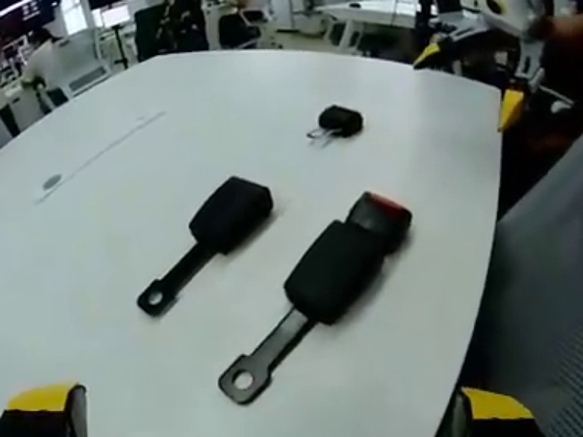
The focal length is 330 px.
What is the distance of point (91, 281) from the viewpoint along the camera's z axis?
27.4 cm

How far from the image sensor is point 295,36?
3892 mm

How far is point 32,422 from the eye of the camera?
5.6cm

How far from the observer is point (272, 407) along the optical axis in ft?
0.615

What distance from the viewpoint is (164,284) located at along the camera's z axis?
0.260 metres

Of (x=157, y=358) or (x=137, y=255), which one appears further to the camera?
(x=137, y=255)

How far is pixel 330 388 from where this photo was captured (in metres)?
0.194

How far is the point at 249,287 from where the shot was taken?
0.261 m

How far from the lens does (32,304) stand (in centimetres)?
25.5

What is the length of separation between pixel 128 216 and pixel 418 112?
0.445m

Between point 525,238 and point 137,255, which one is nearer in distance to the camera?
point 525,238

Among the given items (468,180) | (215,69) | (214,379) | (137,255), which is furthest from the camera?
(215,69)

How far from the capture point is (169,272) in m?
0.269

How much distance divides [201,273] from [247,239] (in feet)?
0.175

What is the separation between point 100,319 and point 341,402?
21.3 centimetres

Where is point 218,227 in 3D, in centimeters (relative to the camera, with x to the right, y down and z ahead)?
(-6.4, 0.8, 28.0)

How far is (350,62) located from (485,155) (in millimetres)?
439

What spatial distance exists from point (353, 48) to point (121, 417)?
7.766 ft

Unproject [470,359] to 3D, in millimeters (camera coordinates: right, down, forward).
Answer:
(146, 110, 216)

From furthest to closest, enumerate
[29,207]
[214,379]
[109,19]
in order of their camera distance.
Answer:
[109,19], [29,207], [214,379]

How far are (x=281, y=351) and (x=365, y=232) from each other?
114 mm

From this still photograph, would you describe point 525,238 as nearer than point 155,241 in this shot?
Yes

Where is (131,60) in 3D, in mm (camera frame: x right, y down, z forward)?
(-1570, -1618, 2700)
